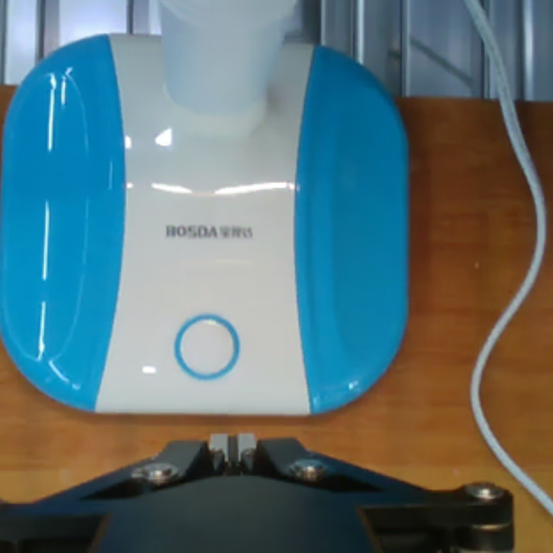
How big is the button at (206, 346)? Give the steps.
Real size ~ 2.5 cm
Edge pixels: (177, 361), (234, 333)
Apparent size = sqrt((234 - 177)**2 + (361 - 333)**2) = 64 px
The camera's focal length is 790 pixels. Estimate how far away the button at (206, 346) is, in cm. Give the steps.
Distance = focal length * real size / apparent size = 790 * 2.5 / 64 = 30.9 cm
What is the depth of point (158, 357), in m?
0.31
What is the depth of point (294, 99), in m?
0.34
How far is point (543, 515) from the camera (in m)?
0.35
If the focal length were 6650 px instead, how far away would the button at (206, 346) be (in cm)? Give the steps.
Distance = focal length * real size / apparent size = 6650 * 2.5 / 64 = 259.8 cm
